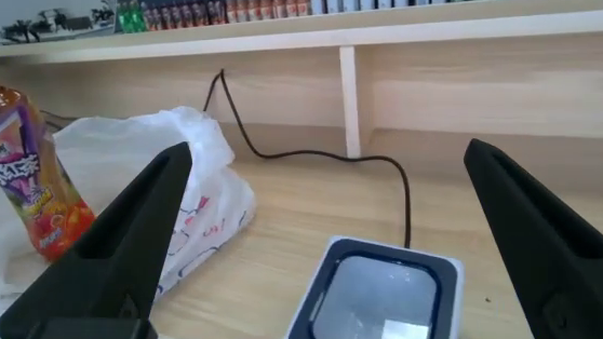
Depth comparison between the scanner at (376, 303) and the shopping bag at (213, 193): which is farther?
The shopping bag, I'd say.
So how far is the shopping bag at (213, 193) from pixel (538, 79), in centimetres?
About 41.4 cm.
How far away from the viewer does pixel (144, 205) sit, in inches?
It's about 3.6 in away.
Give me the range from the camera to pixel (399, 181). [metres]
It's 0.429 m away.
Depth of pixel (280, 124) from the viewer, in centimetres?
62.4 cm.
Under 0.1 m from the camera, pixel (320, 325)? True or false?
false
